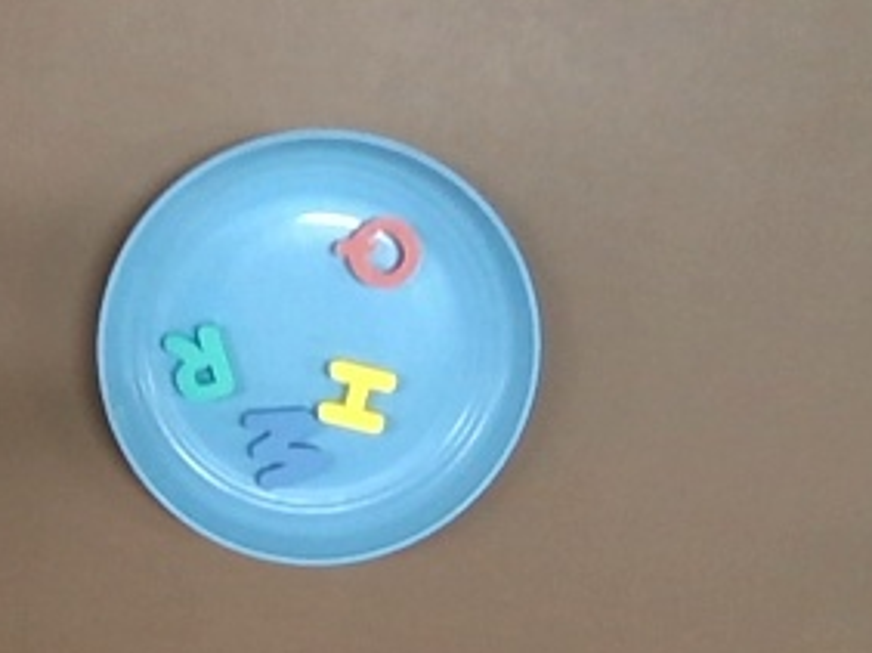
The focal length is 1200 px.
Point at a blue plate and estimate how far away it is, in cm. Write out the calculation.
Location: (323, 307)
Edge pixels: (100, 346), (539, 346)
Size in pixels = 539 - 100 = 439 px
Physical size ≈ 19.7 cm
Distance from the camera = focal length * physical size / size in pixels = 1200 * 19.7 / 439 = 53.8 cm
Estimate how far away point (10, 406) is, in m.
0.56
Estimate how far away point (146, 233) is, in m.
0.53
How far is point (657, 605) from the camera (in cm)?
58.1
